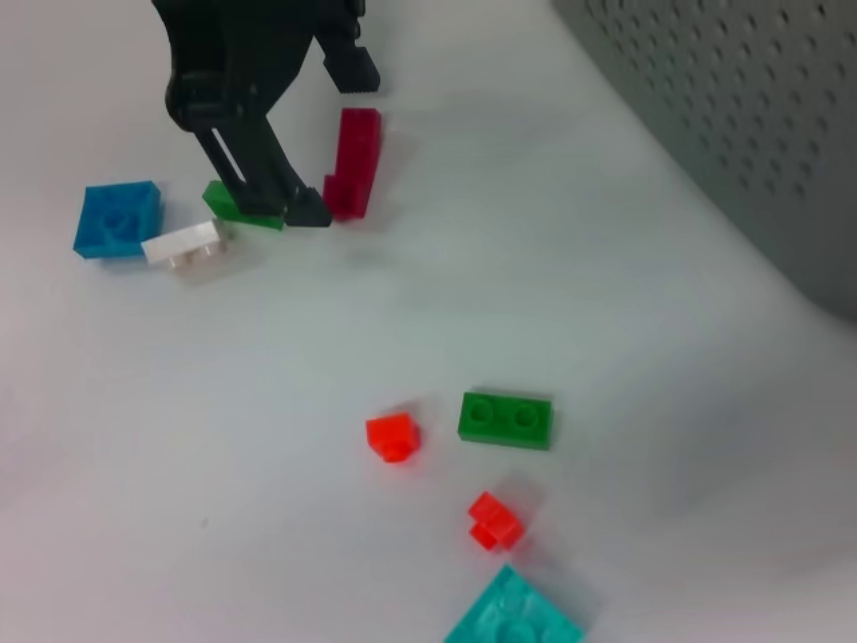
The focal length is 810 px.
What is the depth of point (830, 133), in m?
0.210
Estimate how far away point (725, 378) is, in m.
0.278
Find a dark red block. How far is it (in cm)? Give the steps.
Position in the image: (346, 190)
Edge pixels: (339, 220), (366, 108)
Span in pixels = sqrt((366 - 339)**2 + (220 - 108)**2) = 115 px
Physical span ~ 5.0 cm
Distance from the camera = focal length * physical span / span in pixels = 810 * 5.0 / 115 = 35.2 cm
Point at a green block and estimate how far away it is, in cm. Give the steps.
Position in the image: (504, 421)
Edge pixels: (461, 415), (551, 425)
Span in pixels = sqrt((551 - 461)**2 + (425 - 415)**2) = 91 px
Physical span ~ 3.2 cm
Distance from the camera = focal length * physical span / span in pixels = 810 * 3.2 / 91 = 28.5 cm
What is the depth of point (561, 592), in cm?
26.3
